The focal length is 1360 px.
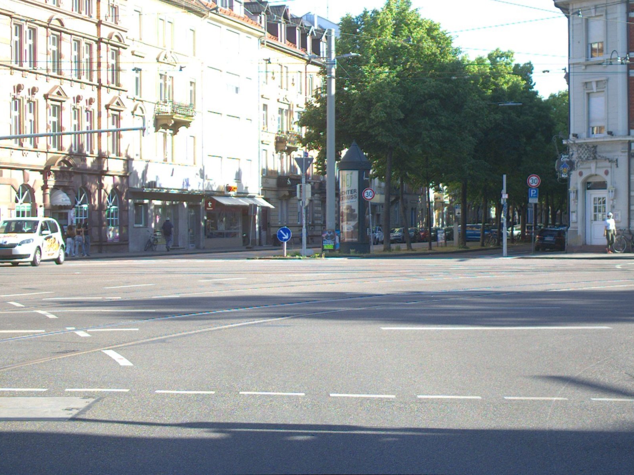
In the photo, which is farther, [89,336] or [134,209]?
[134,209]

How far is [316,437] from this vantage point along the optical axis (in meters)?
8.98

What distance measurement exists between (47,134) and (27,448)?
51.0m

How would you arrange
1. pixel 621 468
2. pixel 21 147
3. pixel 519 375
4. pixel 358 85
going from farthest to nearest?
pixel 358 85
pixel 21 147
pixel 519 375
pixel 621 468

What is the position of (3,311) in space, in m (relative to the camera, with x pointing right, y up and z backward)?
(-4.51, -1.06, -19.60)

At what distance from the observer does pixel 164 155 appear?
262 feet

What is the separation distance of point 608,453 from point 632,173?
165ft

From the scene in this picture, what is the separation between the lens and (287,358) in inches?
534

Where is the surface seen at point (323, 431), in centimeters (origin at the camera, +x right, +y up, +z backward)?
(5, -131, -918)

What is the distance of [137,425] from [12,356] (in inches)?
174

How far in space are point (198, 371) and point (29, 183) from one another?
5432 centimetres

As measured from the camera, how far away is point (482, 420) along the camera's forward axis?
9.92m

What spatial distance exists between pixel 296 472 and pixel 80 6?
2559 inches

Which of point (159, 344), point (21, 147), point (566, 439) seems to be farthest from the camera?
point (21, 147)

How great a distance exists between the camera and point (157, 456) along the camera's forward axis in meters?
8.27

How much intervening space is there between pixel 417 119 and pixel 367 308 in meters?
51.1

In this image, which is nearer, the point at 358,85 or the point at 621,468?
the point at 621,468

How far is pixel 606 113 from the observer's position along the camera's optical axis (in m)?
58.9

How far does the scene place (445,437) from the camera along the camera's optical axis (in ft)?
29.6

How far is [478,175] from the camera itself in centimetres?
7880

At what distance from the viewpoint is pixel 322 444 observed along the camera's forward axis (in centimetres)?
874

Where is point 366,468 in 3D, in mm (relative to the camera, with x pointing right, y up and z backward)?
(290, -1346, -7961)

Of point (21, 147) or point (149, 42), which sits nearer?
point (21, 147)
